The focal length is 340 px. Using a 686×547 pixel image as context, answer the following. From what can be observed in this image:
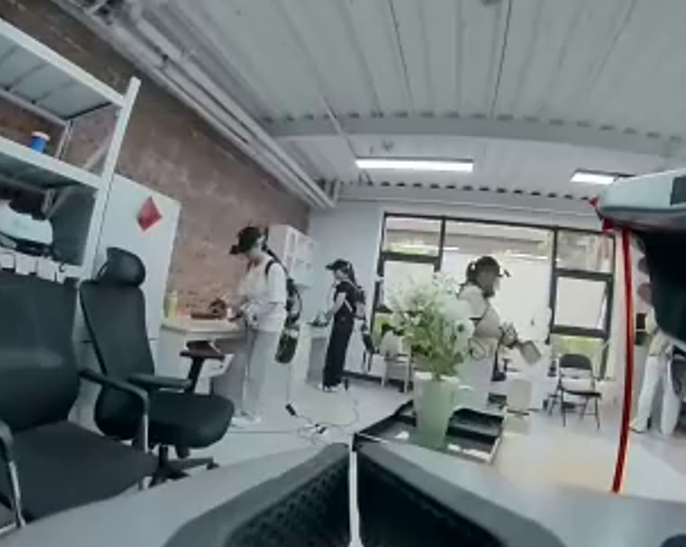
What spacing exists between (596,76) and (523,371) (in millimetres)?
3321

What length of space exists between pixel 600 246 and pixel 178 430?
509.3cm

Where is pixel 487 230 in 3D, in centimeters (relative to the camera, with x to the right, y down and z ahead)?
(197.3, -59.8, 447.0)

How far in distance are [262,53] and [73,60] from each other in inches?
53.24

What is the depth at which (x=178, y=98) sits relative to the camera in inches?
98.44

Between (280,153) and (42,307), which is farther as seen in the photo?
(280,153)

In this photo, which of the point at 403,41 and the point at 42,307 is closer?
the point at 42,307

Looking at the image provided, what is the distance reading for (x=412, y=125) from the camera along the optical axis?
3.023 m

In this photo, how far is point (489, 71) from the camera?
2239 millimetres

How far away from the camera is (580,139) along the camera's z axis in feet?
8.381

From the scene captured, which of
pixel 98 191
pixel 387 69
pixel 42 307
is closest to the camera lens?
pixel 42 307

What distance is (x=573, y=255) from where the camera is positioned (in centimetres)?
410.0

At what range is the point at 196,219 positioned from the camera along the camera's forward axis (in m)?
2.896

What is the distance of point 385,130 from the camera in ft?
10.171

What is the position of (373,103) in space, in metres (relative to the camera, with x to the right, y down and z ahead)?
(0.274, -1.550, 2.925)

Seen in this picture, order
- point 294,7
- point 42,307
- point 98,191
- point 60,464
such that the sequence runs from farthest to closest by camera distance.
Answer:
point 294,7 → point 98,191 → point 42,307 → point 60,464

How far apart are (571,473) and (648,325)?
14.096 ft

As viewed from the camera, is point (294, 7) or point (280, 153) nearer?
point (294, 7)

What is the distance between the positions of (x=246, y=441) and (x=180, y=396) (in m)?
0.821

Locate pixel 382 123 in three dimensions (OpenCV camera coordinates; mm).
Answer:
(375, -1434, 3112)

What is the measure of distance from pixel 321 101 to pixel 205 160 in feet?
3.827

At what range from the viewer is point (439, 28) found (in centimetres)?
193.1

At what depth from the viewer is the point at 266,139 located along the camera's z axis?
10.152ft
